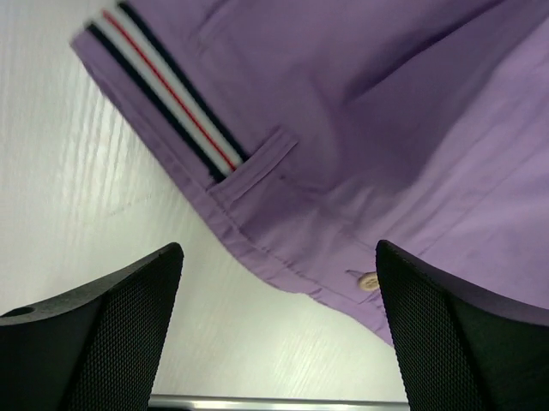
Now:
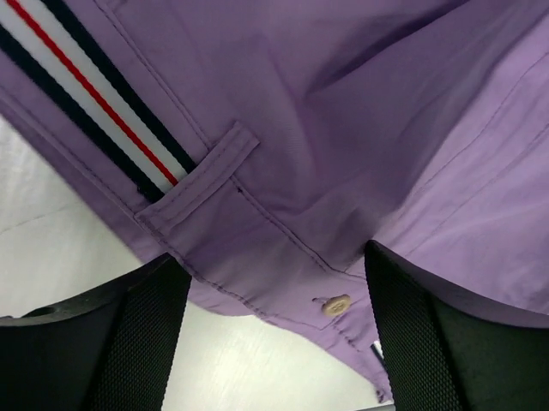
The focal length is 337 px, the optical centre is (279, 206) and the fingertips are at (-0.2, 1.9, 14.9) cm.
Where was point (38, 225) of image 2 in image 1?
[148, 203]
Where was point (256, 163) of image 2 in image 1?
[295, 157]
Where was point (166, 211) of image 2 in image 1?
[227, 190]
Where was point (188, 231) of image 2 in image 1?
[243, 206]
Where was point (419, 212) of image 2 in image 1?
[443, 199]
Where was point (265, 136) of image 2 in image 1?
[302, 137]
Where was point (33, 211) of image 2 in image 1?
[146, 191]
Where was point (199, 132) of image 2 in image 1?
[252, 134]
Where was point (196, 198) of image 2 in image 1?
[249, 181]
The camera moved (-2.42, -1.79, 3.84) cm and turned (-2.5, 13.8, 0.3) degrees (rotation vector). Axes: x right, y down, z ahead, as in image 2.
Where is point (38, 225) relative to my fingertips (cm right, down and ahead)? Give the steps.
In image 1: (148, 203)
Lens distortion: small
With the camera's turn undone = (148, 203) rotated by (2.5, -13.8, -0.3) degrees = (42, 188)
Disparity in y = 188 - 225 = -37 px
Pixels from centre = 188 - 206 = -18 px
Depth = (focal length × move down - pixels from centre × move ahead) / disparity = (337 × (-1.79) - (-18) × 3.84) / (-37) = (-603.23 - (-69.12)) / (-37) = -534.11 / (-37) = 14.4 cm
Right of the camera = (x - centre x) × depth / focal length = (38 - 279) × 14.4 / 337 = -10.3 cm
Down from the camera = (y - centre y) × depth / focal length = (225 - 206) × 14.4 / 337 = 0.8 cm
From the fingertips = (right, down, depth) - fingertips = (-10.3, 0.8, 14.4) - (-0.2, 1.9, 14.9) = (-10.1, -1.1, -0.5) cm
Between the fingers? no
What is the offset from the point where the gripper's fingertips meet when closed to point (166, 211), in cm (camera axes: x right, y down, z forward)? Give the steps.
In image 1: (227, 190)
Lens distortion: small
With the camera's turn undone = (227, 190) rotated by (2.5, -13.8, -0.3) degrees = (138, 174)
Disparity in y = 174 - 211 = -37 px
Pixels from centre = 174 - 206 = -32 px
Depth = (focal length × move down - pixels from centre × move ahead) / disparity = (337 × (-1.79) - (-32) × 3.84) / (-37) = (-603.23 - (-122.88)) / (-37) = -480.35 / (-37) = 13.0 cm
Right of the camera = (x - centre x) × depth / focal length = (166 - 279) × 13.0 / 337 = -4.4 cm
Down from the camera = (y - centre y) × depth / focal length = (211 - 206) × 13.0 / 337 = 0.2 cm
From the fingertips = (right, down, depth) - fingertips = (-4.4, 0.2, 13.0) - (-0.2, 1.9, 14.9) = (-4.2, -1.7, -1.9) cm
Between the fingers? no
